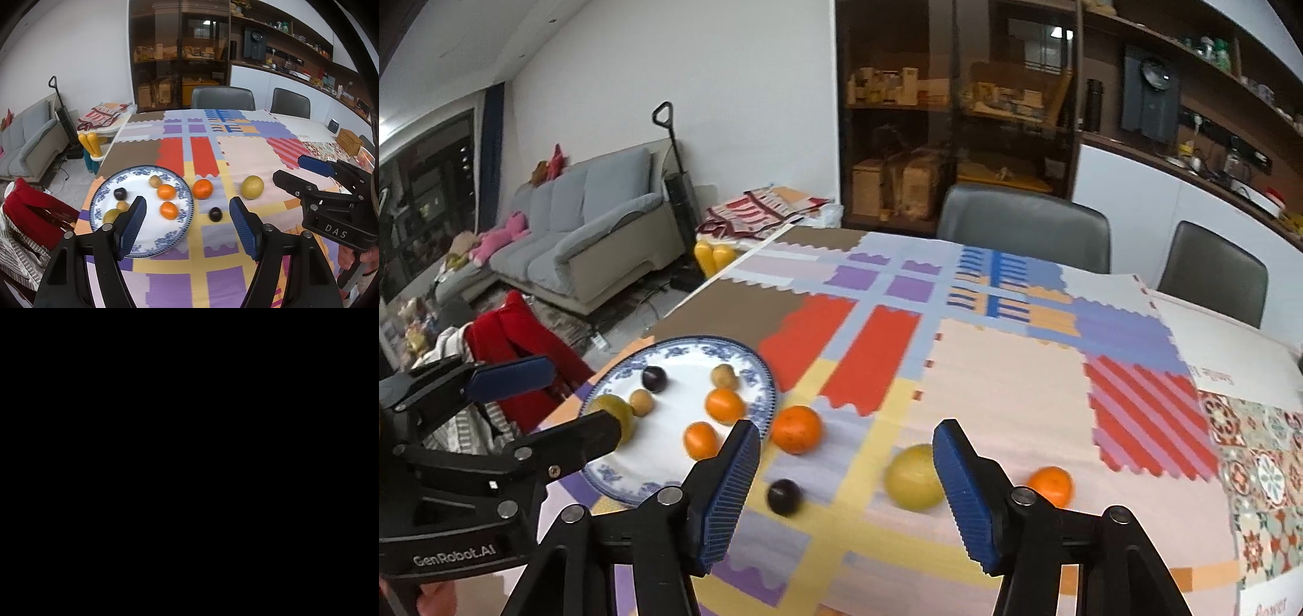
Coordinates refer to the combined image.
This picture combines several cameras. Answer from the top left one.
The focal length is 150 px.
**Question:** Quick one: depth of the plate at (182, 189) in meters?
**Answer:** 0.294 metres

**Question:** Quick one: depth of the surface at (256, 45) in meters?
**Answer:** 1.035 metres

**Question:** Quick one: depth of the surface at (241, 186) in meters?
**Answer:** 0.287 metres

